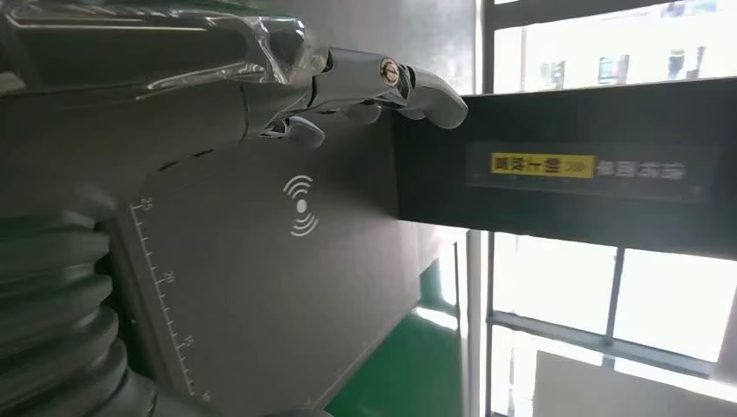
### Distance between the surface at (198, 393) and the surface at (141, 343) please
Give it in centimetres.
about 5.3 cm

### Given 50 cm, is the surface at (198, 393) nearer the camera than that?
yes

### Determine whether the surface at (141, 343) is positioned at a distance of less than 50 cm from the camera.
yes

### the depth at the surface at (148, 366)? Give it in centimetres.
about 20.6 cm

